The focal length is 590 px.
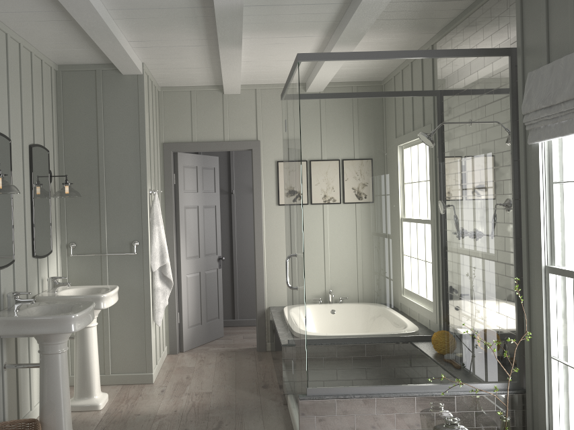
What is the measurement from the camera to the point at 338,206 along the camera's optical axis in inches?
131

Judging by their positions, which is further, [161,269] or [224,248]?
[224,248]

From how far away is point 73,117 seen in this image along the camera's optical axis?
501 cm

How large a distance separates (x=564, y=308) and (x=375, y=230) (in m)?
0.99

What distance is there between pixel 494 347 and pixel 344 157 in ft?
4.43

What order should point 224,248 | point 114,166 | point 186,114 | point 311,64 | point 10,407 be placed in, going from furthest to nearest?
point 224,248
point 186,114
point 114,166
point 10,407
point 311,64

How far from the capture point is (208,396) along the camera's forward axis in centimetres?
476

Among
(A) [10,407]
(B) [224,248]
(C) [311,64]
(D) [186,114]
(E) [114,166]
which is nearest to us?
(C) [311,64]

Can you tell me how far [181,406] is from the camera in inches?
177

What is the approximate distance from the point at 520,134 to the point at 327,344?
156cm

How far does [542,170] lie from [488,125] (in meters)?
0.42

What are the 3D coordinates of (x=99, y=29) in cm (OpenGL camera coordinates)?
(-120, 119, -372)

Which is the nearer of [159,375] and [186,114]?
[159,375]

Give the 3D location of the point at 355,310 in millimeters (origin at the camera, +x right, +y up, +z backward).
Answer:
(379, -530, -3357)

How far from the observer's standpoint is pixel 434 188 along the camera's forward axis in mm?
3382

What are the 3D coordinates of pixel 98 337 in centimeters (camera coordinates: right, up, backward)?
(-163, -107, -506)

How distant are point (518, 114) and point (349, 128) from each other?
0.93 meters

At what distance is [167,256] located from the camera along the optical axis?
5236 millimetres

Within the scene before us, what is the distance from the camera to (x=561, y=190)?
10.0 ft

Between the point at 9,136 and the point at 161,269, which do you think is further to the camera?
the point at 161,269

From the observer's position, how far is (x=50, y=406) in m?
3.64

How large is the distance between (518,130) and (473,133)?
24 centimetres

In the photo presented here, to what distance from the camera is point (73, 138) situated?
501 cm
